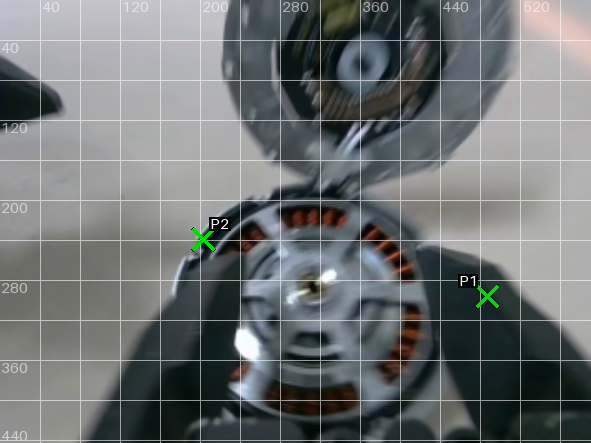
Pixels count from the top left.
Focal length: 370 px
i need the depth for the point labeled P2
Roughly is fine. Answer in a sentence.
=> Measured from the camera, the point labeled P2 is 13 centimeters away.
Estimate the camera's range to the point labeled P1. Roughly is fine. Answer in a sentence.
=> From the lens, the point labeled P1 is about 7 centimeters away.
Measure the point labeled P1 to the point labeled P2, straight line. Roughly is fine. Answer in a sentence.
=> The point labeled P1 and the point labeled P2 sit about 9 centimeters from each other.
